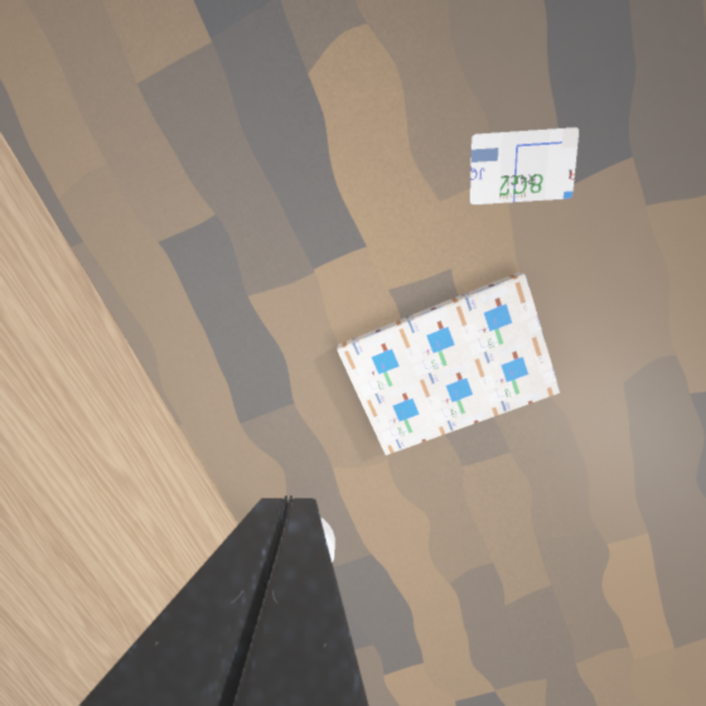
1. What depth does the camera see the card at 523,165 at (cm)? Roughly is fine.
36
2. What depth does the camera see pixel 639,480 at (cm)? Roughly is fine.
46
3. What depth does the camera see pixel 54,32 at (cm)? Roughly is fine.
33
4. What depth does the camera see the book at 451,364 at (cm)? Roughly is fine.
41
5. What depth does the camera see pixel 477,683 at (cm)? Roughly is fine.
57
6. What depth does the camera see pixel 526,314 at (cm)? Roughly is fine.
39
